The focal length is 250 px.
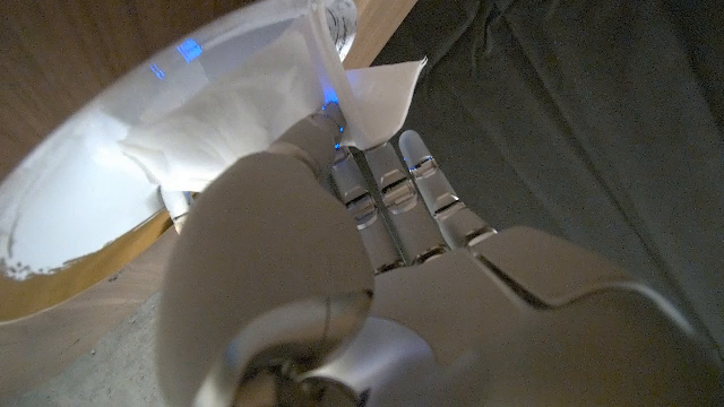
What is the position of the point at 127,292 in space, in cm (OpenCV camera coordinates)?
(-41.6, 13.7, 45.7)

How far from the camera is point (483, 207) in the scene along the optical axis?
1.687ft

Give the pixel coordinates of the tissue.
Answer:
[227,126]

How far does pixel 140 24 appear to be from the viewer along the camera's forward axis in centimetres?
9.9

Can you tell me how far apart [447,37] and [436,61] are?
33 mm

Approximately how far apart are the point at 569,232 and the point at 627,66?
0.254 m

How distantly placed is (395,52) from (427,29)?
0.200 ft

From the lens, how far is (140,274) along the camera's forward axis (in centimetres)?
42.1

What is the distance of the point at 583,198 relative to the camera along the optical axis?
15.39 inches

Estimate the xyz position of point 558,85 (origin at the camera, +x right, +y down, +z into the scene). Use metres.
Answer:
(0.259, -0.147, 0.323)

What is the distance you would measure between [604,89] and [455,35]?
19.1 cm

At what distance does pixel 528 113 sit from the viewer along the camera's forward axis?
36.3 centimetres

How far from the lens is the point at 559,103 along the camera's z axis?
0.334 meters

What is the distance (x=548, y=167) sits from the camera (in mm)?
393

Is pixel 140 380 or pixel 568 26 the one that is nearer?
pixel 568 26

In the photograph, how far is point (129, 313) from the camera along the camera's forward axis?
665 millimetres

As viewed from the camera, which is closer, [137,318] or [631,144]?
[631,144]

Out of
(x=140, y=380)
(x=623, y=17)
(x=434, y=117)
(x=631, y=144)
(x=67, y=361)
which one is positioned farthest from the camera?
(x=140, y=380)
